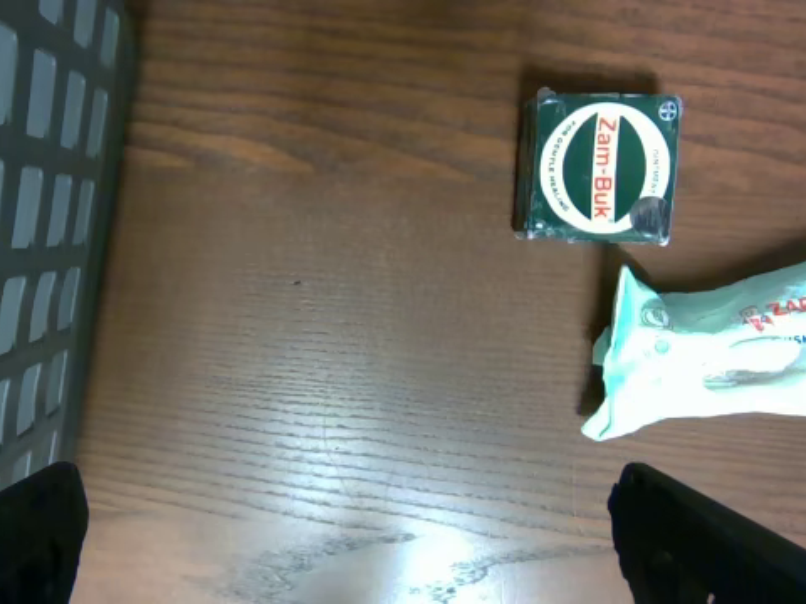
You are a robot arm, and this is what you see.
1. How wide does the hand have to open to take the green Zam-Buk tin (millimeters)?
64
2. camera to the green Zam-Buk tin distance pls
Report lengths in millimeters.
233
